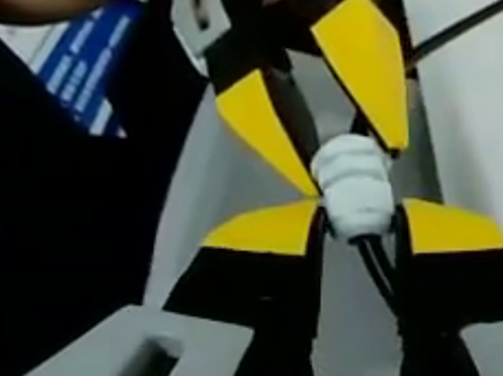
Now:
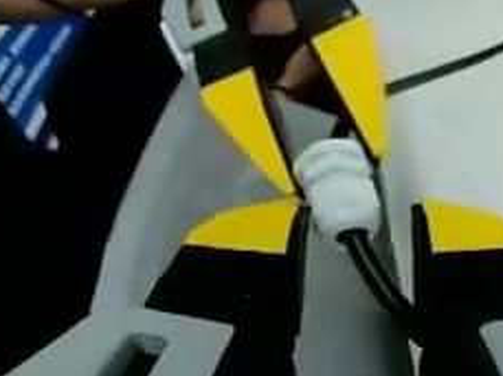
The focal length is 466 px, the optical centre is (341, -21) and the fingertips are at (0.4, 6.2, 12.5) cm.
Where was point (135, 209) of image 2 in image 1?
[182, 197]
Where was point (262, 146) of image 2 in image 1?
[277, 148]
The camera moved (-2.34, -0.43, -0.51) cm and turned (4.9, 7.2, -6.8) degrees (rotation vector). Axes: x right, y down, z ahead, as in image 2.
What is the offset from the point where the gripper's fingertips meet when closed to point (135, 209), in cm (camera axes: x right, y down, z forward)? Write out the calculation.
In image 1: (182, 197)
Lens distortion: too large to triangulate
Depth ≈ 26.1 cm
Right of the camera ≈ -13.7 cm
Down from the camera ≈ 15.4 cm
From the fingertips = (right, down, depth) - fingertips = (-13.7, 15.4, 26.1) - (0.4, 6.2, 12.5) = (-14.1, 9.2, 13.6) cm
If I closed now, would that point be between the fingertips? no
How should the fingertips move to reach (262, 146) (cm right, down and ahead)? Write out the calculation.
In image 1: (277, 148)
Lens distortion: large, but it mostly cancels out here
Corrected for the turn = (277, 148) rotated by (-4.9, -7.2, 6.8) degrees = (189, 187)
Shift in x = 189 - 262 = -73 px
Pixels from centre = 189 - 341 = -152 px
Depth = (focal length × move right - pixels from centre × move ahead) / shift = (466 × (-2.34) - (-152) × (-0.51)) / (-73) = (-1090.44 - 77.52) / (-73) = -1167.96 / (-73) = 16.0 cm
Right of the camera ≈ -2.9 cm
Down from the camera ≈ 6.1 cm
From the fingertips = (right, down, depth) - fingertips = (-2.9, 6.1, 16.0) - (0.4, 6.2, 12.5) = (-3.3, -0.1, 3.5) cm
If I closed now, would that point be between the fingertips? no
